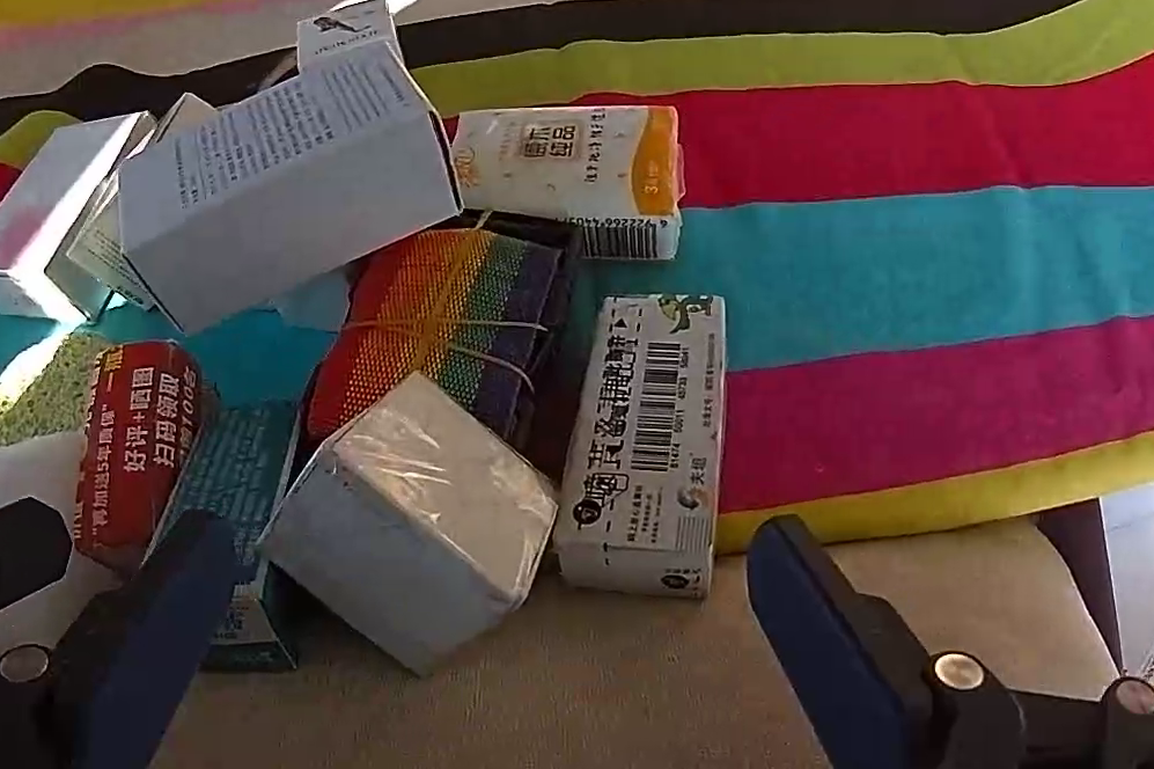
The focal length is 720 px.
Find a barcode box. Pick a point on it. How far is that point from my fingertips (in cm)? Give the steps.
Where the fingertips would meet: at (491, 517), depth: about 12.9 cm
Barcode box: at (638, 513), depth: about 14.0 cm
Ahead = object depth - fingertip depth = 14.0 - 12.9 = 1.1 cm
Right of the fingertips: about 3.0 cm
Down from the fingertips: about 0.3 cm
Distance = sqrt(ahead^2 + right^2 + down^2) = sqrt(1.1^2 + 3.0^2 + 0.3^2) = 3.2 cm
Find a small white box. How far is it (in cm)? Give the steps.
Location: (413, 519)
Edge pixels: (322, 446), (514, 609)
Span in the image = sqrt((514 - 322)^2 + (609 - 446)^2) = 252 px
Physical span: about 4.3 cm
Depth = focal length * physical span / span in the image = 720 * 4.3 / 252 = 12.3 cm
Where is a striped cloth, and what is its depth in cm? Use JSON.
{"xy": [1005, 215], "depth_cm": 20.1}
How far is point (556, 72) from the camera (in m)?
0.283
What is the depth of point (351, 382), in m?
0.167
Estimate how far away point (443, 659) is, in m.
0.125
